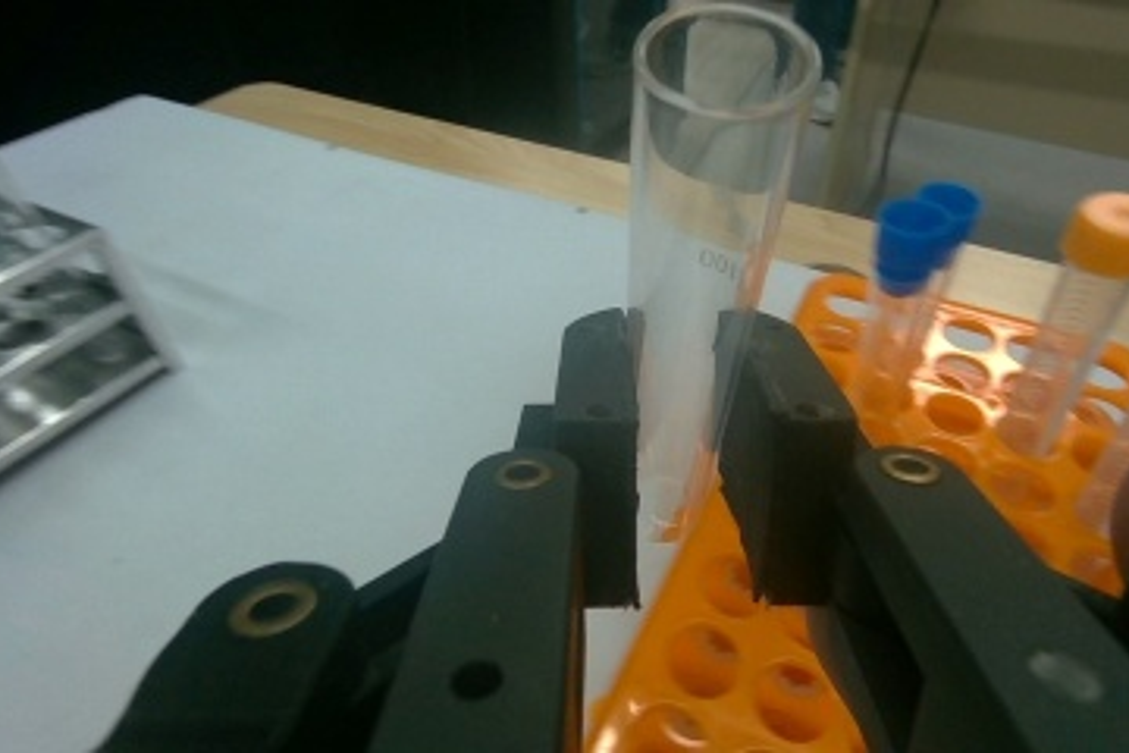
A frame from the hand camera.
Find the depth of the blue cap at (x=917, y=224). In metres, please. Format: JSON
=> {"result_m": 0.163}
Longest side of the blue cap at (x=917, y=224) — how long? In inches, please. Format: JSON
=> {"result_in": 0.9}
